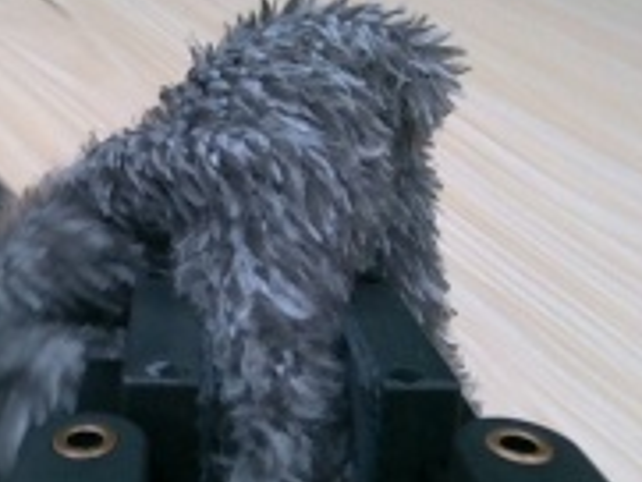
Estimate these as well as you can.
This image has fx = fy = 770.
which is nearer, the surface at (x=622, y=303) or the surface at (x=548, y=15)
surface at (x=622, y=303)
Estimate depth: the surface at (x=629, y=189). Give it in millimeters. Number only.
353
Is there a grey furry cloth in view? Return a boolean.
True
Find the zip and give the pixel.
No zip in view.
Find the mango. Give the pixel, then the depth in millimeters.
No mango in view.
